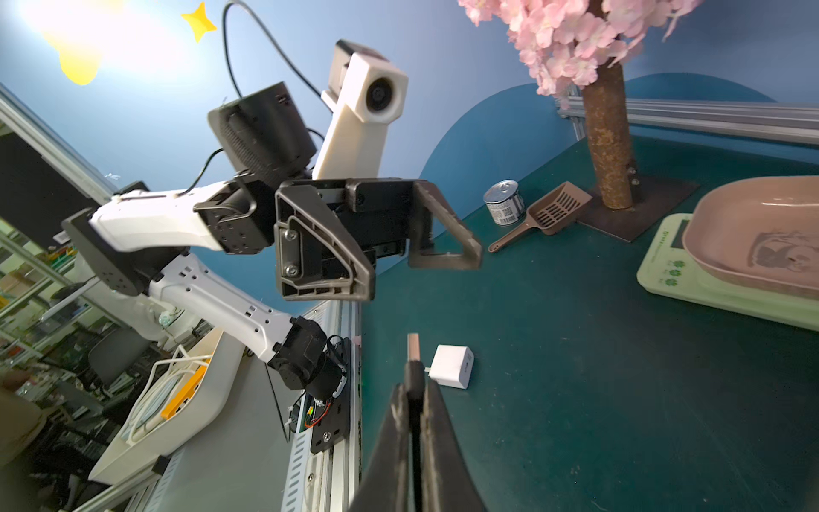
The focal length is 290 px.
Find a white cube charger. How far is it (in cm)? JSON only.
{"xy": [453, 361], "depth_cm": 41.8}
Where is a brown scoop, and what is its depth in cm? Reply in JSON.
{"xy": [550, 214], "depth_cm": 58.0}
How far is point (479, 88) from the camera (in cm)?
68.5
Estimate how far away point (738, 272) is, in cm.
28.2
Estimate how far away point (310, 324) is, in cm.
49.8
